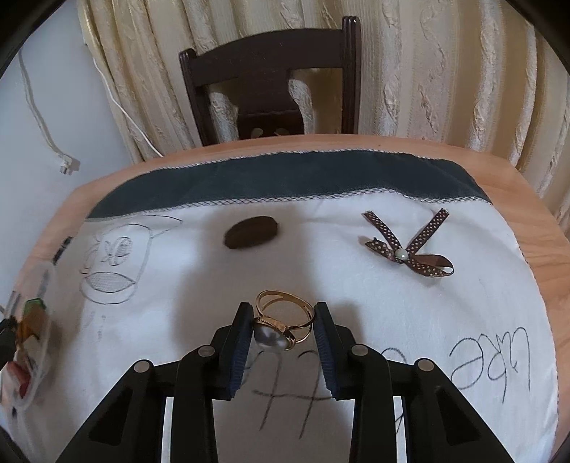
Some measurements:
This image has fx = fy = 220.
Comparing the white cloth near <356, 285> and the brown oval disc near <252, 231>, the more distant object is the brown oval disc.
Comparing point <361, 339> and the dotted brown ribbon bow near <410, 249>, the more distant object is the dotted brown ribbon bow near <410, 249>.
Comparing the grey pearl near <273, 335> and point <324, 141>, the more distant object is point <324, 141>.
Comparing point <379, 178> and point <112, 350>, the more distant object is point <379, 178>.
Comparing point <371, 139> and point <423, 298>, the more distant object is point <371, 139>.
Point <269, 373> is at a depth of 113 millimetres.
The distance separating point <371, 139> and the brown oval disc near <252, 231> is roughly 263 millimetres.
